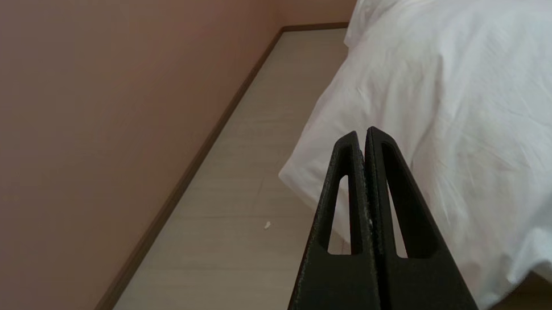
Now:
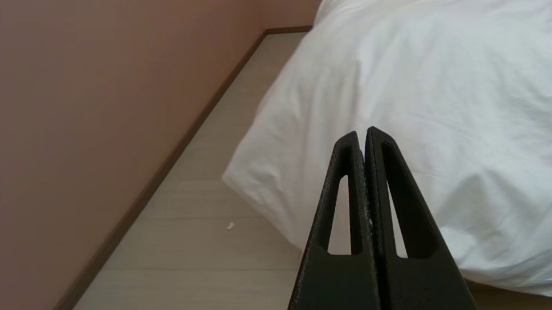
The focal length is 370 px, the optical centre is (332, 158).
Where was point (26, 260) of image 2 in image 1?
[70, 259]
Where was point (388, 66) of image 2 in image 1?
[474, 60]
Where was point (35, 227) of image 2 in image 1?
[78, 225]
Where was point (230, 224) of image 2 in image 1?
[267, 224]
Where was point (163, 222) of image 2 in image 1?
[197, 220]
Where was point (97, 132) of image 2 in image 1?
[133, 128]
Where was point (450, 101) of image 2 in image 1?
[545, 97]
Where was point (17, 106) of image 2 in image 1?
[62, 100]
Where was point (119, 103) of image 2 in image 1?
[153, 99]
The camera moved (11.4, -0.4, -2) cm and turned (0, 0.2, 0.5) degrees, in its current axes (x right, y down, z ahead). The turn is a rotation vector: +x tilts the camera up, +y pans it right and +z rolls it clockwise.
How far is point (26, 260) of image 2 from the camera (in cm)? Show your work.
Same point in image 1: (70, 259)
Lens distortion: too large to triangulate
Depth by eye ~ 82.9 cm
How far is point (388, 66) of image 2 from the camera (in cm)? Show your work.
Same point in image 1: (474, 60)
Lens distortion: small
Without the rotation = (474, 60) rotated by (0, -0.2, -0.5) degrees = (472, 59)
Disparity in x = 472 - 388 = 84 px
Pixels from centre = 472 - 332 = 140 px
Depth = (focal length * move right - pixels from centre * move ahead) / disparity = (370 * 11.4 - 140 * (-2)) / 84 = (4218 - (-280)) / 84 = 4498 / 84 = 53.5 cm
